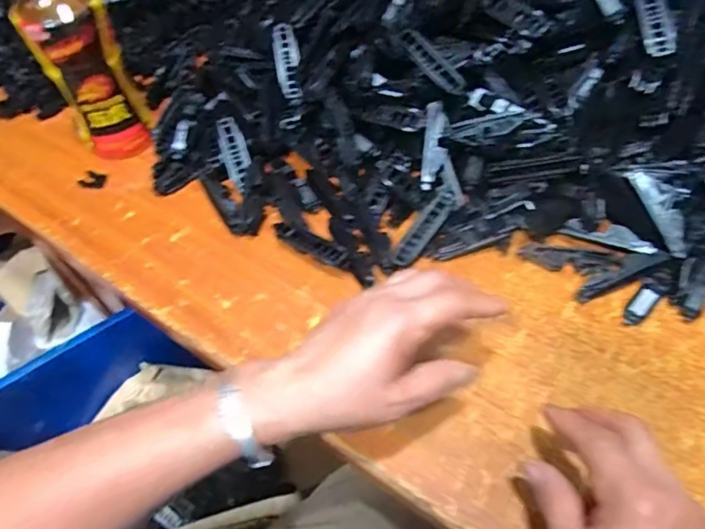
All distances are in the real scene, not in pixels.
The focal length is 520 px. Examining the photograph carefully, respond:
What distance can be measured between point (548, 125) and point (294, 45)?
0.857 ft

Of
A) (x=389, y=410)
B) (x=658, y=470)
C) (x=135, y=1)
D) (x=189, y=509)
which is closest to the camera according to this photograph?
(x=658, y=470)

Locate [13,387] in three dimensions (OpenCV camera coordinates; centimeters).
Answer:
(-48.0, 17.4, 74.0)

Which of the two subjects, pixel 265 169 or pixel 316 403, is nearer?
pixel 316 403

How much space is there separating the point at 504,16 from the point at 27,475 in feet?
1.627

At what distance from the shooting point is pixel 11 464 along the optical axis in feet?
0.969

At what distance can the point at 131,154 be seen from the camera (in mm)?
543

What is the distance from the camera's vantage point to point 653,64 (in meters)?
0.451

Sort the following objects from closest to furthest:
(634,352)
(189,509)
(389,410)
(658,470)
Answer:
(658,470) → (389,410) → (634,352) → (189,509)

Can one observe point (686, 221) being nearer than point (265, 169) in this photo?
Yes

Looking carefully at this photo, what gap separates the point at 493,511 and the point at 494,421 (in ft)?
0.199

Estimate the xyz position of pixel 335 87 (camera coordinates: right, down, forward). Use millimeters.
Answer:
(-16, -165, 489)

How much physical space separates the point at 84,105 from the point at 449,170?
0.345 meters

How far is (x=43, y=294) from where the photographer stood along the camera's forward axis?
37.27 inches

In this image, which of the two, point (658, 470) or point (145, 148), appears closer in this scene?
point (658, 470)

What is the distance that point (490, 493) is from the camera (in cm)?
35.3

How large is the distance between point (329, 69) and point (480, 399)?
0.333 meters

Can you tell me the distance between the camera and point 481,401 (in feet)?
1.281

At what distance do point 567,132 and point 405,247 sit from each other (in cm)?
17.0

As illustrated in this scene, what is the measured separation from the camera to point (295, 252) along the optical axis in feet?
1.538

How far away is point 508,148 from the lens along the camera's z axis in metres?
0.449

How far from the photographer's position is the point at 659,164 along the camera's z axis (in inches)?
17.25

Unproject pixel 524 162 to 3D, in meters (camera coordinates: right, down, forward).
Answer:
(0.147, -0.087, 0.447)
